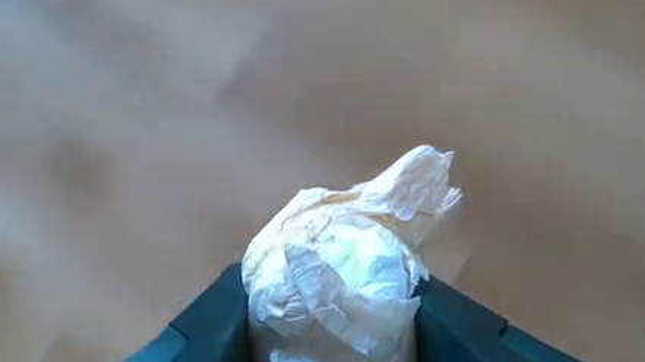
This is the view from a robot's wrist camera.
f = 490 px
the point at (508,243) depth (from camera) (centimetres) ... 22.0
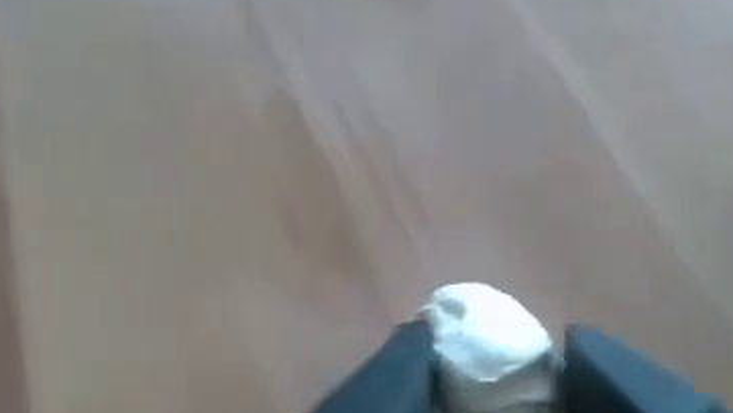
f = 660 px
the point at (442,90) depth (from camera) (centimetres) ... 16.9
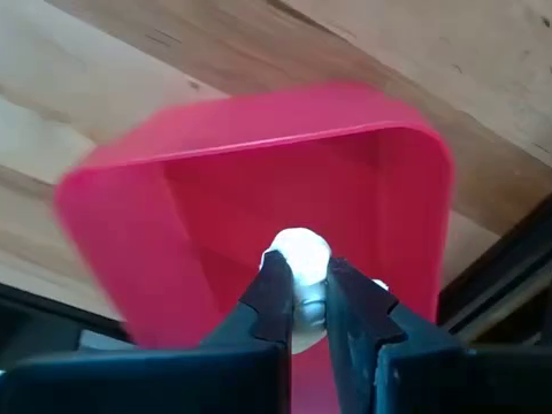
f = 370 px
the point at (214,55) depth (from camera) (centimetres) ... 15.6
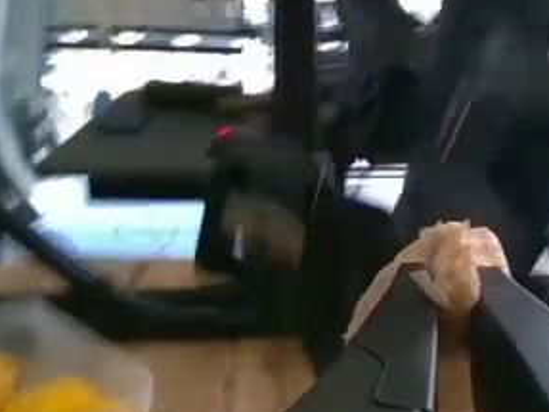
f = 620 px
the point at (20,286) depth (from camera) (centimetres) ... 71.7
